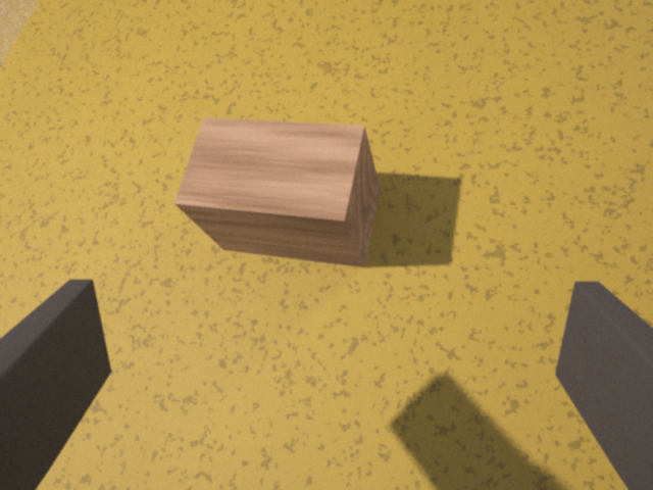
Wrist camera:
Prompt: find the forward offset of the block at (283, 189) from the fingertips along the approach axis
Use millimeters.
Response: ~67 mm.

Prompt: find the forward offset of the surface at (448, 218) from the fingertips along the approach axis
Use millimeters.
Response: ~91 mm.

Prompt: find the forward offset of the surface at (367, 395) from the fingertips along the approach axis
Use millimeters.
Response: ~49 mm.

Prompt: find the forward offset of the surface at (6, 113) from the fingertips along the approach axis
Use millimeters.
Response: ~183 mm.

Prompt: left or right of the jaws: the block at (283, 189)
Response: Left.

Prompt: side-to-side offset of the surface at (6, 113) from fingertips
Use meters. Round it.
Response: 0.17 m to the left.

